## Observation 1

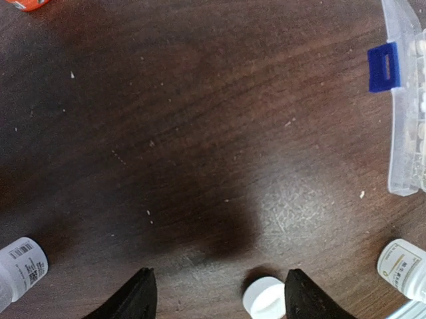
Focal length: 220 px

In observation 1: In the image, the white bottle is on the right.
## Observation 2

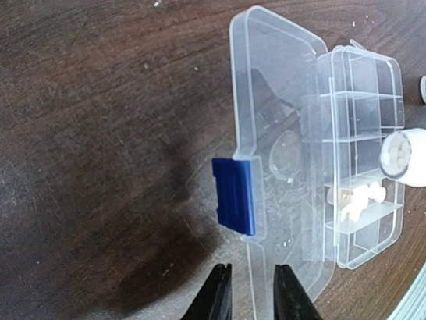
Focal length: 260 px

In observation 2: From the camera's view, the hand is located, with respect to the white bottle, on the left.
